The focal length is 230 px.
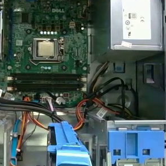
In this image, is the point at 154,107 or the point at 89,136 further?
the point at 89,136

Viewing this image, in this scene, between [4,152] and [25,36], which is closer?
[4,152]

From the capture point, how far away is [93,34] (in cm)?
46.2

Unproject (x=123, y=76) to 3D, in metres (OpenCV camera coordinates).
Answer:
(0.086, -0.014, 0.499)

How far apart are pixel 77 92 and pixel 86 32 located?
12.7 cm

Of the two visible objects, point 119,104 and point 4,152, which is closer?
point 4,152

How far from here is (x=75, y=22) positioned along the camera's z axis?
0.476 m

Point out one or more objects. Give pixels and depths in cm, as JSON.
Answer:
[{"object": "blue drive carrier", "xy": [136, 152], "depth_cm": 33.0}, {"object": "grey power supply", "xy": [136, 10], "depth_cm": 35.1}, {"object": "motherboard", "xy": [31, 43], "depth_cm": 45.9}]

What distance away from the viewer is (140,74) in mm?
489

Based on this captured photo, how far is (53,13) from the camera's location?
0.470m

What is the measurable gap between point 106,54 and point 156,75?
8.5 cm

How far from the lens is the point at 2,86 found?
44.3 centimetres

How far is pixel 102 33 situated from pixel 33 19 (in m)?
0.157

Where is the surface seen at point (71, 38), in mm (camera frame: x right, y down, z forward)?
(-25, -93, 474)

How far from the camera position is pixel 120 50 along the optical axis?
0.351 metres

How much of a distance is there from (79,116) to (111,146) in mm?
119

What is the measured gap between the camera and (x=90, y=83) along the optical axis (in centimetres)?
48.0

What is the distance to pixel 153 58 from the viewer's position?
387 millimetres
